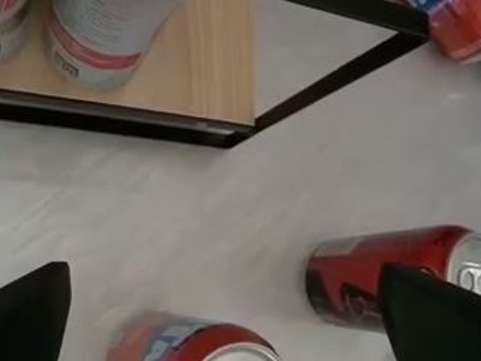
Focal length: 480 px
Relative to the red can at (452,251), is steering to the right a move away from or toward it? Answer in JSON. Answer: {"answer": "toward"}
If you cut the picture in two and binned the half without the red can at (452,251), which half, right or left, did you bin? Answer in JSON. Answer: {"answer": "left"}
